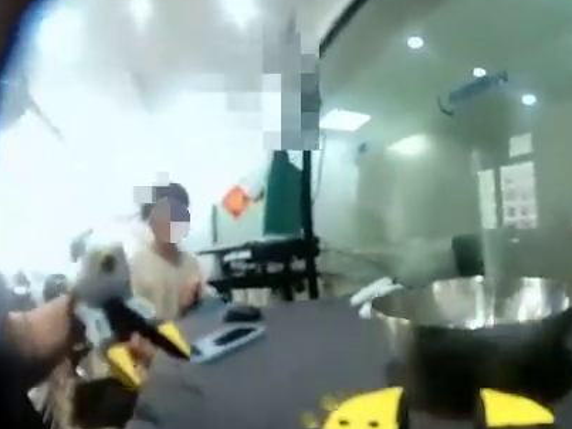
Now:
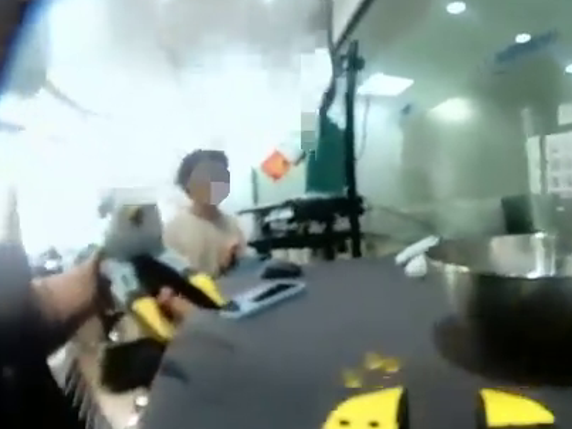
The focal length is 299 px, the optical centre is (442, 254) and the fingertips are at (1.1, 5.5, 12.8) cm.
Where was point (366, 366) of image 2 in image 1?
[323, 408]
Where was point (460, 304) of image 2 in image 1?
[402, 353]
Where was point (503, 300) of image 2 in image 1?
[442, 348]
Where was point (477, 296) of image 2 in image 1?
[417, 346]
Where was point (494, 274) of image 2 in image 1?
[433, 326]
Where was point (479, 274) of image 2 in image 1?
[418, 326]
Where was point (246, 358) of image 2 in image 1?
[214, 402]
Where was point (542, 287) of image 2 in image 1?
[479, 335]
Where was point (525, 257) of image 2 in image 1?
[467, 301]
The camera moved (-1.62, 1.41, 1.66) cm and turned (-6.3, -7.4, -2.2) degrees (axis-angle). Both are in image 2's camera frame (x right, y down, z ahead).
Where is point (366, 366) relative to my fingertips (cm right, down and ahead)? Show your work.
In image 1: (323, 408)
Lens distortion: too large to triangulate
Depth by eye ≈ 23.6 cm
Right of the camera ≈ -6.4 cm
Down from the camera ≈ 9.6 cm
From the fingertips = (right, down, depth) - fingertips = (-6.4, 9.6, 23.6) - (1.1, 5.5, 12.8) = (-7.5, 4.1, 10.8) cm
If I closed now, would that point be between the fingertips? no
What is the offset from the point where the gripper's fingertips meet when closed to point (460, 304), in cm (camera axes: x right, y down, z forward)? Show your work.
In image 1: (402, 353)
Lens distortion: too large to triangulate
Depth by eye ≈ 21.9 cm
Right of the camera = (x - centre x) × depth / focal length = (460 - 442) × 21.9 / 299 = 1.3 cm
Down from the camera = (y - centre y) × depth / focal length = (304 - 254) × 21.9 / 299 = 3.7 cm
From the fingertips = (right, down, depth) - fingertips = (1.3, 3.7, 21.9) - (1.1, 5.5, 12.8) = (0.2, -1.8, 9.1) cm
If I closed now, would that point be between the fingertips? no
